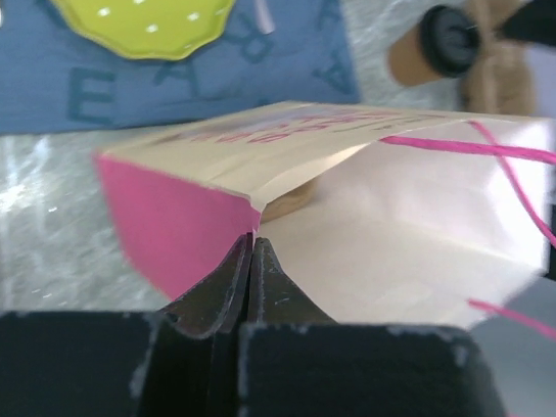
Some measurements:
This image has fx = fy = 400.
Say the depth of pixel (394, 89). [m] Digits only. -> 0.556
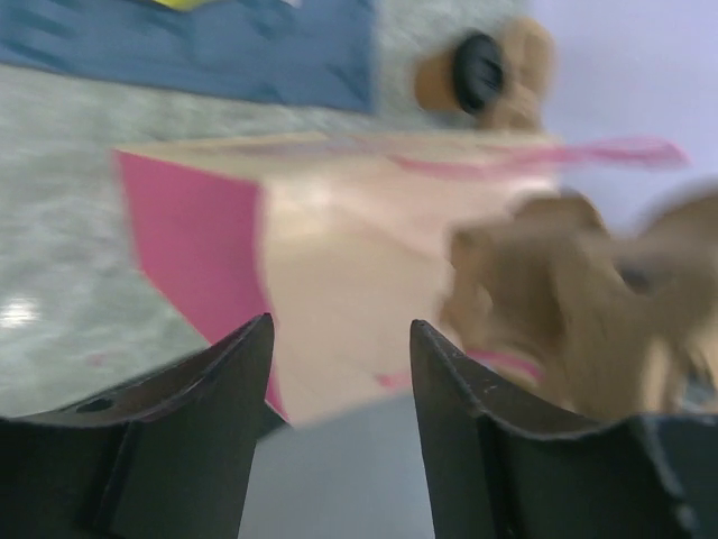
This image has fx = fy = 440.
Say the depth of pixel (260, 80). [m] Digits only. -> 0.431
